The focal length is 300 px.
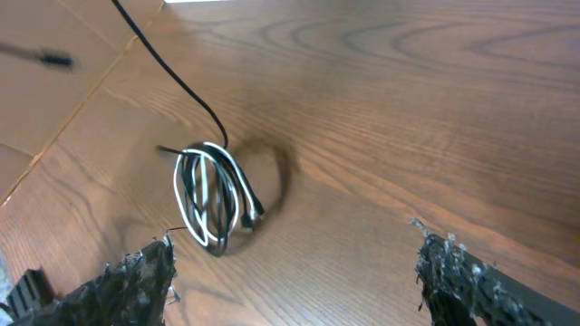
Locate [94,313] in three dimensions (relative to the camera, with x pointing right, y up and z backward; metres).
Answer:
(-0.044, -0.035, -0.067)

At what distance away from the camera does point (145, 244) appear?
481 mm

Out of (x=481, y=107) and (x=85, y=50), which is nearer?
(x=481, y=107)

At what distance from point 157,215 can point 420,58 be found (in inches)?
18.91

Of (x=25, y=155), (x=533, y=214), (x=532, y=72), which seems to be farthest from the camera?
(x=25, y=155)

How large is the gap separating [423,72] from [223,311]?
1.334 feet

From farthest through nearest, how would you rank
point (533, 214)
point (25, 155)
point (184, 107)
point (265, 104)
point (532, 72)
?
point (25, 155)
point (184, 107)
point (265, 104)
point (532, 72)
point (533, 214)

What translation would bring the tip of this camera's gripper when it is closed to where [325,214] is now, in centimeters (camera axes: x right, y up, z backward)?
(4.8, -3.0, -27.1)

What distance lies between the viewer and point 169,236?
463 mm

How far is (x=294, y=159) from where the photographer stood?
1.390 feet

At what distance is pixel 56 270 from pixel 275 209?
0.47 meters

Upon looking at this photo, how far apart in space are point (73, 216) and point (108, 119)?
256mm

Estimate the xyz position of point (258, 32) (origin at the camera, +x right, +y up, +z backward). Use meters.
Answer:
(-0.060, 0.272, -0.617)

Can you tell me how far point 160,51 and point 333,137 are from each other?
607 mm

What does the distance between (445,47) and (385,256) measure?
0.29 m

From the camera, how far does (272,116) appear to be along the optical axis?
484 millimetres

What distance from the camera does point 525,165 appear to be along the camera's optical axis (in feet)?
0.96

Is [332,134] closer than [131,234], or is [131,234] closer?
[332,134]

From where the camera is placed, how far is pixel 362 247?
1.075 feet

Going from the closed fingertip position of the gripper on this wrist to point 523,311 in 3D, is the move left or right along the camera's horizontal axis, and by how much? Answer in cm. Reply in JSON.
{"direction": "right", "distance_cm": 4.6}

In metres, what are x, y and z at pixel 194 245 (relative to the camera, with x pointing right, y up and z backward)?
(-0.137, -0.125, -0.434)

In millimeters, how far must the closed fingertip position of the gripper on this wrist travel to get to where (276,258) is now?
286

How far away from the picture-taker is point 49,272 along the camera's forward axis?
56.3cm

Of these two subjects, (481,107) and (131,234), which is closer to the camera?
(481,107)

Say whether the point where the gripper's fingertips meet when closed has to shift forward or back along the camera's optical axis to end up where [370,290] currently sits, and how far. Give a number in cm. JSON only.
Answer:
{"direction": "forward", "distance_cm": 21.0}

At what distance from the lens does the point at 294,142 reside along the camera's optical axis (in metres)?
0.44

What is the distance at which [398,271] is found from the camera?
301 millimetres
